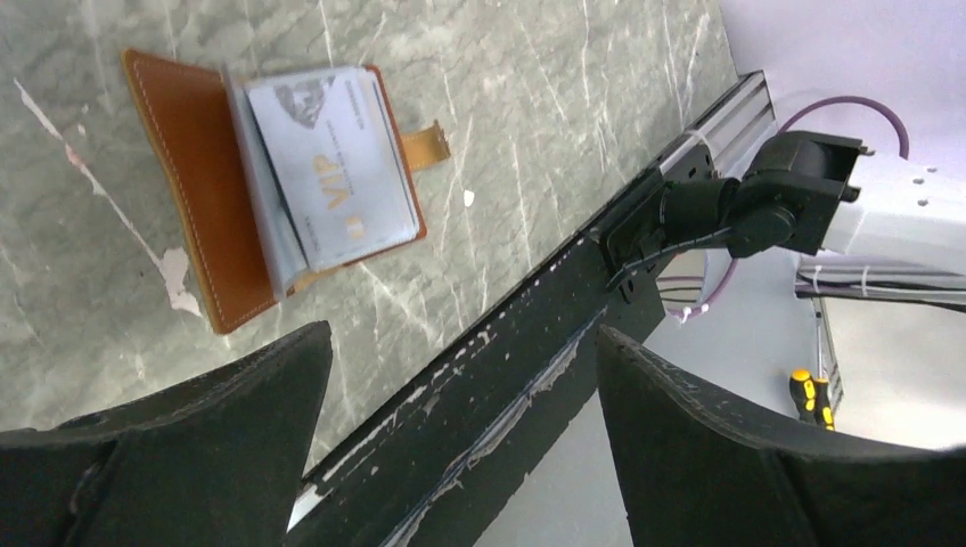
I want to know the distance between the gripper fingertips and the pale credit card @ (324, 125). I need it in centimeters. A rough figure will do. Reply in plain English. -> Around 15 cm, I'd say.
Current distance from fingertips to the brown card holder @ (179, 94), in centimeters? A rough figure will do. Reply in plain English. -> roughly 14 cm
